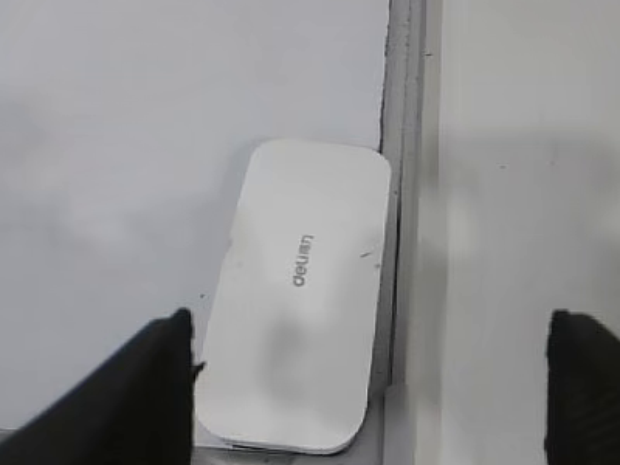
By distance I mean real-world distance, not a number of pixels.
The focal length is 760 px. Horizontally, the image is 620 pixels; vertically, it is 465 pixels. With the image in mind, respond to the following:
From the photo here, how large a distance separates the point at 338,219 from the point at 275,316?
49 millimetres

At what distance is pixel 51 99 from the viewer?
37.4 centimetres

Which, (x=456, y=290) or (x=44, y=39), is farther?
(x=44, y=39)

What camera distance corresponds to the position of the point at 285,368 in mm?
274

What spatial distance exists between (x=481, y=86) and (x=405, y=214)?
89 mm

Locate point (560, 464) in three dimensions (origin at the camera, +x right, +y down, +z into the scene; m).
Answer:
(0.037, 0.034, 0.112)

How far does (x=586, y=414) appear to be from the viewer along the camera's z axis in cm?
10.0

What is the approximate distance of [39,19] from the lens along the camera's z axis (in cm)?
40.0

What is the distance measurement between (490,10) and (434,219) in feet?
0.453

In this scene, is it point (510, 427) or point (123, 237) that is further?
point (123, 237)

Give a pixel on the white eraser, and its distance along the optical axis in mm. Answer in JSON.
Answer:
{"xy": [299, 293], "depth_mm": 286}

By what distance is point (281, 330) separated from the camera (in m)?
0.280

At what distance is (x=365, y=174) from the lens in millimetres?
321

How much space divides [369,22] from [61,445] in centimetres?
34.5

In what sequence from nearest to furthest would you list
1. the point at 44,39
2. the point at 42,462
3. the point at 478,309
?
1. the point at 42,462
2. the point at 478,309
3. the point at 44,39

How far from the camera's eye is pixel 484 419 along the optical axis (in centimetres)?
30.1

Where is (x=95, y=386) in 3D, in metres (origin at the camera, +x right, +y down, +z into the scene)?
(-0.026, 0.019, 0.096)

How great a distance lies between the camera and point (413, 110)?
372 mm
